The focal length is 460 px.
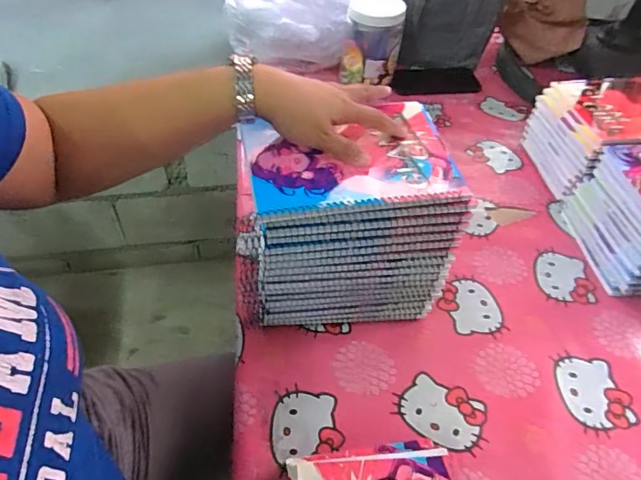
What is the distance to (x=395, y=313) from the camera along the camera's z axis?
1.824 feet

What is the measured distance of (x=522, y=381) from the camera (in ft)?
1.761

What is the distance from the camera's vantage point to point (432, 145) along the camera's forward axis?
19.15 inches

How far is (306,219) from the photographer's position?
41.1 centimetres

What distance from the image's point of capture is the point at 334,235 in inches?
17.28

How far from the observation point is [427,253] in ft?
1.576

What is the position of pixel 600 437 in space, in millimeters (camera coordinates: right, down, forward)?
(283, 201, 502)

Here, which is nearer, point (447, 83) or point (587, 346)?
point (587, 346)

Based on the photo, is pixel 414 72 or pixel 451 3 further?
pixel 414 72

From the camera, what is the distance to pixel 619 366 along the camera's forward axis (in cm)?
55.6

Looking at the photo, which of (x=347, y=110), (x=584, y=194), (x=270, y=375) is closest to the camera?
(x=347, y=110)

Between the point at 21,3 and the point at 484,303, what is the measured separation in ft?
3.347

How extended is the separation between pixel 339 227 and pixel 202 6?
0.696 metres

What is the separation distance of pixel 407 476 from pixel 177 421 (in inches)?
11.28

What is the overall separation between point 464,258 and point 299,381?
0.938ft

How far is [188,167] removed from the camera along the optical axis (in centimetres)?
119.9

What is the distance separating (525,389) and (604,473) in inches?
3.75

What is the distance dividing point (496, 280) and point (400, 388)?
0.206m

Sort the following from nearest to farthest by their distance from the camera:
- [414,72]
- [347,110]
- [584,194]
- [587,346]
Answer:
[347,110], [587,346], [584,194], [414,72]

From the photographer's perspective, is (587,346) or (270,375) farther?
(587,346)

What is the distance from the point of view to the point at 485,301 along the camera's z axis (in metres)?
0.598

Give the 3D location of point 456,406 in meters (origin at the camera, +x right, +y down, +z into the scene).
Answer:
(0.143, 0.178, 0.511)

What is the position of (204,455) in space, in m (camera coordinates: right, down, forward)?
(-0.140, 0.258, 0.544)
